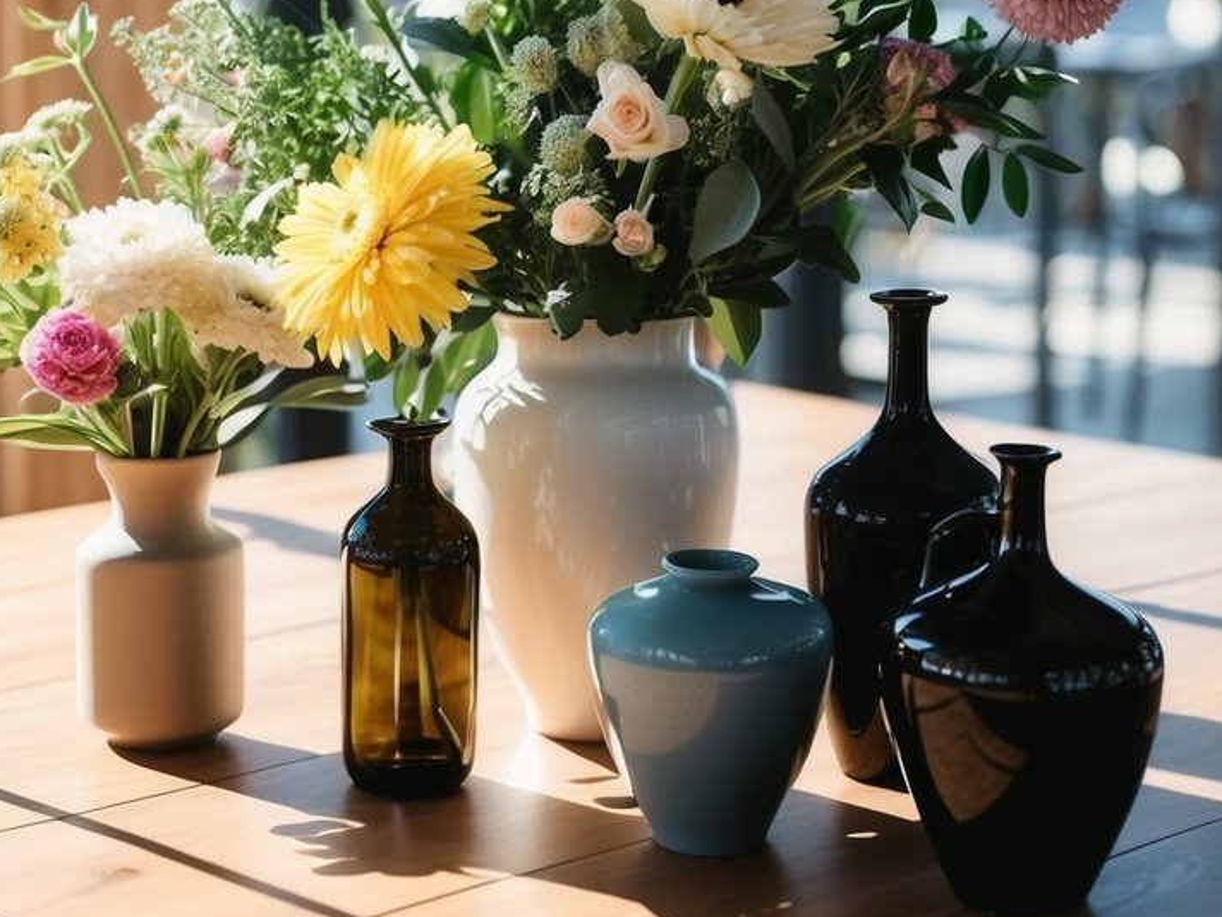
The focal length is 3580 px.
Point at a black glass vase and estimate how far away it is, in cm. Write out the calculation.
Position in the image: (883, 531)
Opposite edges: (845, 770), (924, 289)
Size in pixels = sqrt((924 - 845)**2 + (770 - 289)**2) = 487 px
Real size ~ 22.9 cm
Distance = focal length * real size / size in pixels = 3580 * 22.9 / 487 = 168.3 cm
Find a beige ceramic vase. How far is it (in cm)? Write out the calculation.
Position in the image: (160, 607)
Opposite edges: (157, 746), (160, 459)
Size in pixels = sqrt((160 - 157)**2 + (746 - 459)**2) = 287 px
Real size ~ 13.8 cm
Distance = focal length * real size / size in pixels = 3580 * 13.8 / 287 = 172.1 cm
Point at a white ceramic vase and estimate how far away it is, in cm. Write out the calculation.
Position in the image: (586, 490)
Opposite edges: (532, 727), (629, 335)
Size in pixels = sqrt((629 - 532)**2 + (727 - 335)**2) = 404 px
Real size ~ 19.4 cm
Distance = focal length * real size / size in pixels = 3580 * 19.4 / 404 = 171.9 cm
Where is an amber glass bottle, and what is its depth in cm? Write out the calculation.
Position in the image: (409, 627)
Opposite edges: (409, 423), (409, 794)
Size in pixels = 794 - 423 = 371 px
Real size ~ 17.3 cm
Distance = focal length * real size / size in pixels = 3580 * 17.3 / 371 = 166.9 cm
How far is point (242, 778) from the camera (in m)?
1.701
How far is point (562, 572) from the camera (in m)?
1.710
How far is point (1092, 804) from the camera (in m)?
1.520
